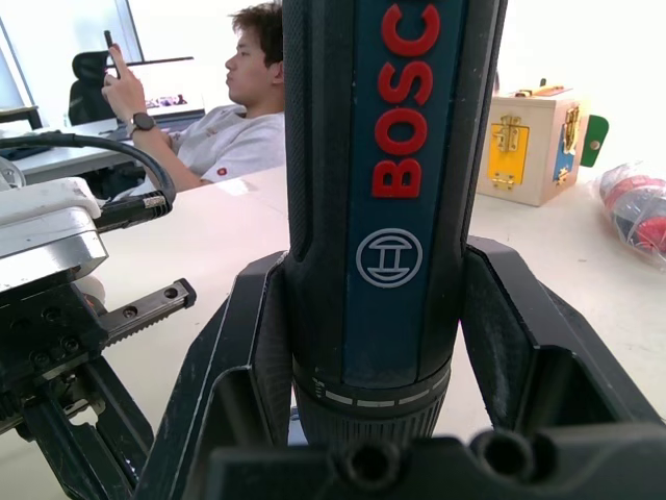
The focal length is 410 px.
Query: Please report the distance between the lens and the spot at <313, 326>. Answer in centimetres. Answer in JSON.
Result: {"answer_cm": 8.3}
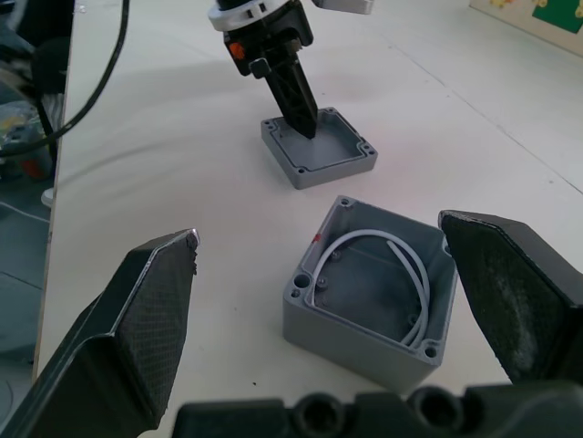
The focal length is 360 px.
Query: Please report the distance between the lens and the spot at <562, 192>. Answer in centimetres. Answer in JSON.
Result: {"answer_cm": 29.6}
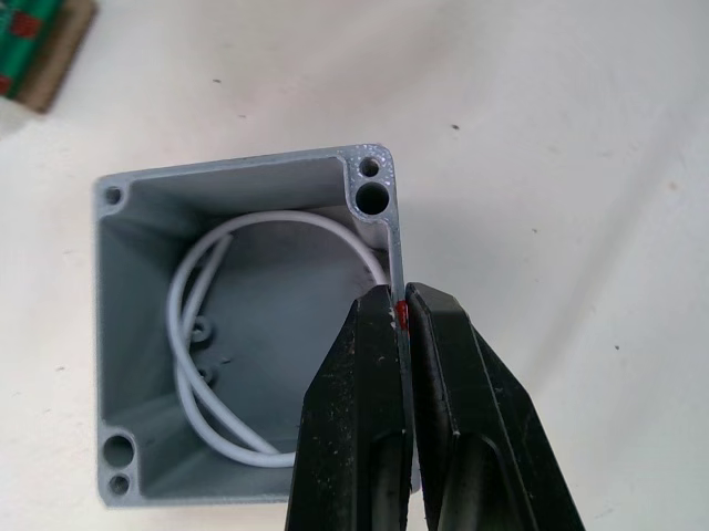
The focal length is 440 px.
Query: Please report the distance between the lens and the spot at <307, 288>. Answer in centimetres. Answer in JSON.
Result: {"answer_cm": 12.7}
